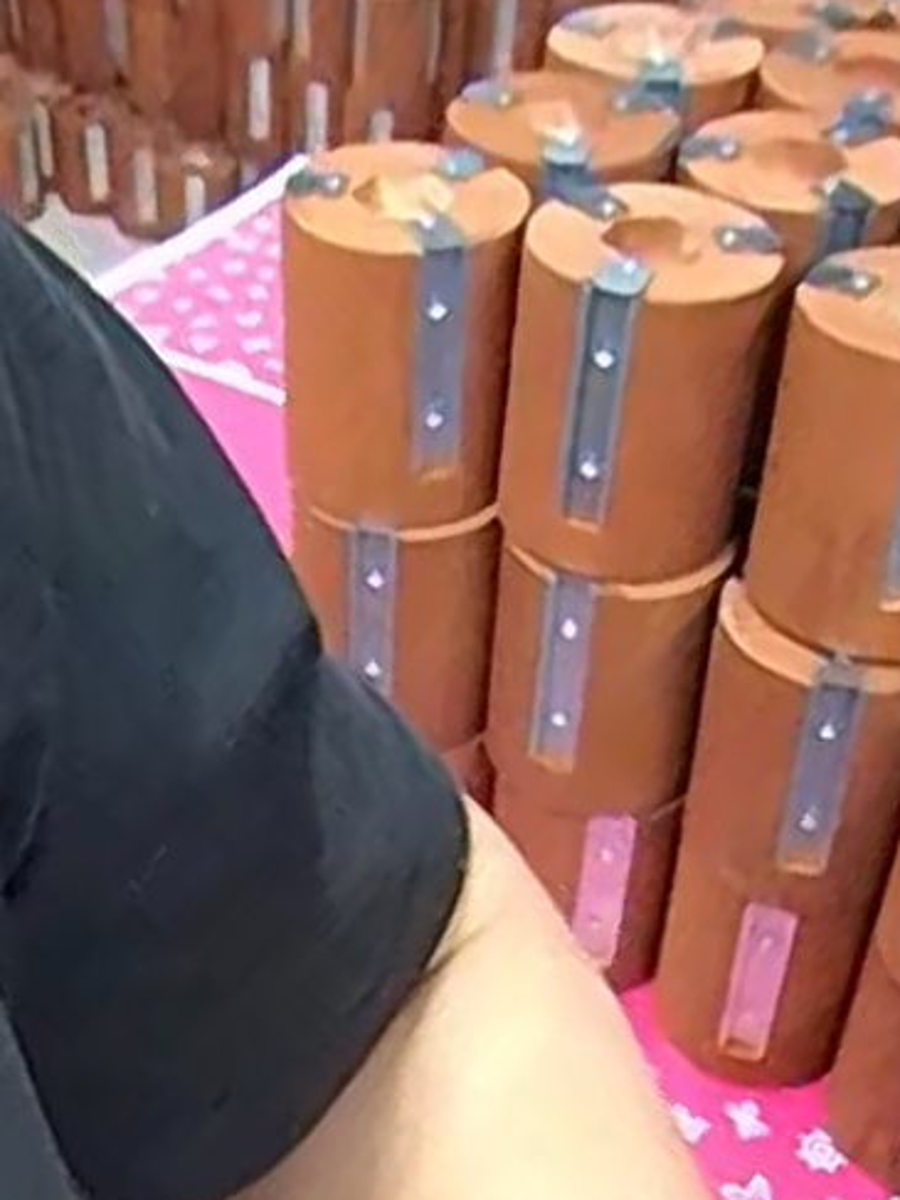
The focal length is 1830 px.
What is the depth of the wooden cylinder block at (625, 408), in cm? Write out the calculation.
Edge pixels: (670, 185), (585, 579)
True size ≈ 13.1 cm
Size in the image = √((670 − 585)² + (579 − 185)²) = 403 px
Depth = focal length × true size / size in the image = 1830 × 13.1 / 403 = 59.5 cm
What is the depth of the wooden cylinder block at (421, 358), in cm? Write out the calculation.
Edge pixels: (413, 142), (364, 523)
True size ≈ 13.0 cm
Size in the image = √((413 − 364)² + (523 − 142)²) = 384 px
Depth = focal length × true size / size in the image = 1830 × 13.0 / 384 = 62.0 cm
